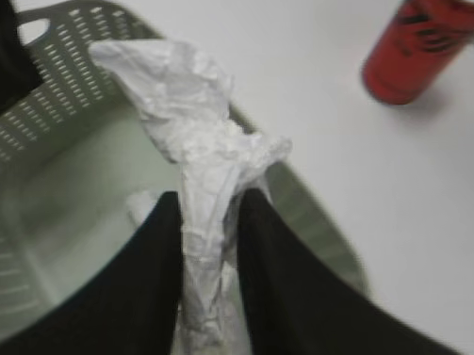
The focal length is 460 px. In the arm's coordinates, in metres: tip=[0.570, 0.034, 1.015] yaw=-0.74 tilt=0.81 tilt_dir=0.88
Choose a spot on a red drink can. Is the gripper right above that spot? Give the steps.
Red drink can: pixel (429, 22)
Spot straight below the gripper: (214, 229)
Error right in the picture ~ 0.143 m
Error up in the picture ~ 0.165 m
Picture right, in the arm's axes = (cos(yaw), sin(yaw)) = (cos(-0.74), sin(-0.74)) = (0.738, -0.674)
Picture up, in the arm's axes = (-sin(yaw), cos(yaw)) = (0.674, 0.738)
Move = error right * picture right + error up * picture up = 0.143 * (0.738, -0.674) + 0.165 * (0.674, 0.738) = (0.217, 0.025) m
Target = tip + move = (0.570, 0.034) + (0.217, 0.025) = (0.787, 0.059) m
Distance to move = sqrt(0.217**2 + 0.025**2) = 0.218 m
Lined up (within 0.02 m)? 0.218 >= 0.02, so no
